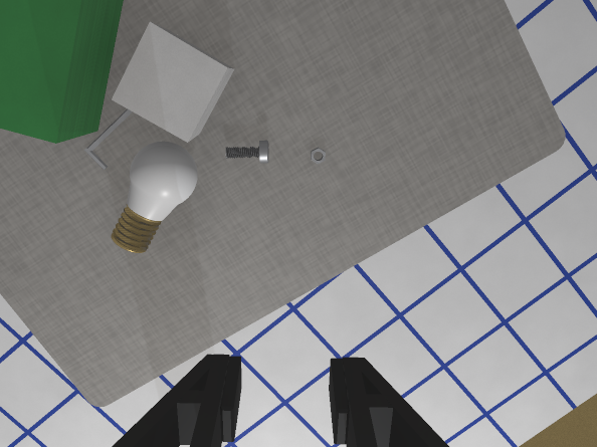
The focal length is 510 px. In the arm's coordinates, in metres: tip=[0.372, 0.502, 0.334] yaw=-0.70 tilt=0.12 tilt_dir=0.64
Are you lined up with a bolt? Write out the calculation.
Bolt: at (250, 152)
Spot straight below the gripper: (279, 167)
Offset right in the image ≈ -0.020 m
Offset up in the image ≈ 0.012 m
Image right, in the arm's axes = (cos(yaw), sin(yaw)) = (cos(-0.70), sin(-0.70)) = (0.765, -0.644)
Image up, in the arm's axes = (-sin(yaw), cos(yaw)) = (0.644, 0.765)
Move = offset right × image right + offset up × image up = -0.020 × (0.765, -0.644) + 0.012 × (0.644, 0.765) = (-0.008, 0.022) m
Goal = tip + move = (0.372, 0.502) + (-0.008, 0.022) = (0.364, 0.524) m
Distance to move = √((-0.008)² + 0.022²) = 0.023 m
Lined up (within 0.02 m)? 0.023 ≥ 0.02, so no
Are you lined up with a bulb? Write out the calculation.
Bulb: at (154, 193)
Spot straight below the gripper: (279, 167)
Offset right in the image ≈ -0.078 m
Offset up in the image ≈ -0.010 m
Image right, in the arm's axes = (cos(yaw), sin(yaw)) = (cos(-0.70), sin(-0.70)) = (0.765, -0.644)
Image up, in the arm's axes = (-sin(yaw), cos(yaw)) = (0.644, 0.765)
Move = offset right × image right + offset up × image up = -0.078 × (0.765, -0.644) + (-0.010) × (0.644, 0.765) = (-0.066, 0.043) m
Goal = tip + move = (0.372, 0.502) + (-0.066, 0.043) = (0.306, 0.545) m
Distance to move = √((-0.066)² + 0.043²) = 0.079 m
Lined up (within 0.02 m)? 0.079 ≥ 0.02, so no
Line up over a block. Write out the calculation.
Block: at (172, 82)
Spot straight below the gripper: (279, 167)
Offset right in the image ≈ -0.062 m
Offset up in the image ≈ 0.056 m
Image right, in the arm's axes = (cos(yaw), sin(yaw)) = (cos(-0.70), sin(-0.70)) = (0.765, -0.644)
Image up, in the arm's axes = (-sin(yaw), cos(yaw)) = (0.644, 0.765)
Move = offset right × image right + offset up × image up = -0.062 × (0.765, -0.644) + 0.056 × (0.644, 0.765) = (-0.011, 0.083) m
Goal = tip + move = (0.372, 0.502) + (-0.011, 0.083) = (0.361, 0.585) m
Distance to move = √((-0.011)² + 0.083²) = 0.084 m
Lined up to begin with (within 0.02 m)? 0.084 ≥ 0.02, so no
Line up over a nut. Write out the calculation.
Nut: at (318, 150)
Spot straight below the gripper: (279, 167)
Offset right in the image ≈ 0.026 m
Offset up in the image ≈ 0.013 m
Image right, in the arm's axes = (cos(yaw), sin(yaw)) = (cos(-0.70), sin(-0.70)) = (0.765, -0.644)
Image up, in the arm's axes = (-sin(yaw), cos(yaw)) = (0.644, 0.765)
Move = offset right × image right + offset up × image up = 0.026 × (0.765, -0.644) + 0.013 × (0.644, 0.765) = (0.028, -0.007) m
Goal = tip + move = (0.372, 0.502) + (0.028, -0.007) = (0.400, 0.495) m
Distance to move = √(0.028² + (-0.007)²) = 0.029 m
Lined up to begin with (within 0.02 m)? 0.029 ≥ 0.02, so no
